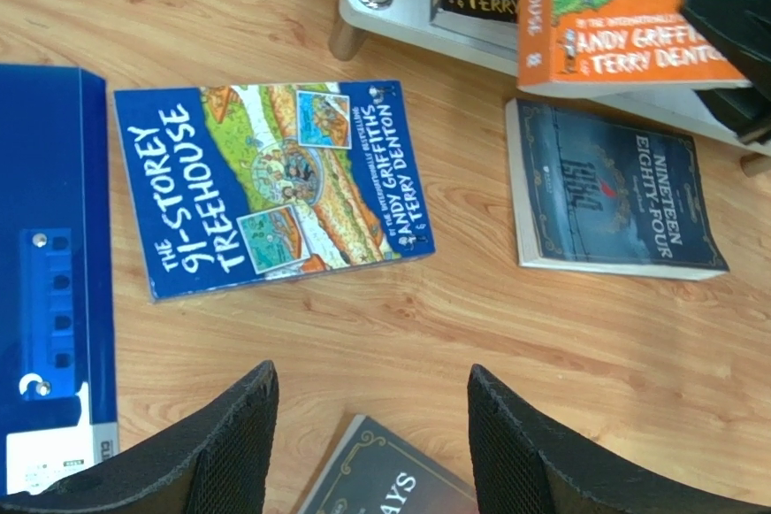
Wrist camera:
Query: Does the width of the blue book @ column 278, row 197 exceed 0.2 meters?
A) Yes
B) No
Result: B)
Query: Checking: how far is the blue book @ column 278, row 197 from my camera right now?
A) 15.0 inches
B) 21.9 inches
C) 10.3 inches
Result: A)
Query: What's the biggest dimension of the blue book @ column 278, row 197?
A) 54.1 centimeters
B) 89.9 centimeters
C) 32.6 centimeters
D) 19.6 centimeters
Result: D)
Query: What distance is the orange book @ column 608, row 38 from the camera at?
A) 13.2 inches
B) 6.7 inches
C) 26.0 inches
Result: A)
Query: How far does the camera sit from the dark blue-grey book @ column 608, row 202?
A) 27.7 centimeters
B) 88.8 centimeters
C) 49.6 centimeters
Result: C)
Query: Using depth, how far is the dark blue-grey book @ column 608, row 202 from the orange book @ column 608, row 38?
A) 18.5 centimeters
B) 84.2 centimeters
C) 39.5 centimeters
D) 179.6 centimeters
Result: A)
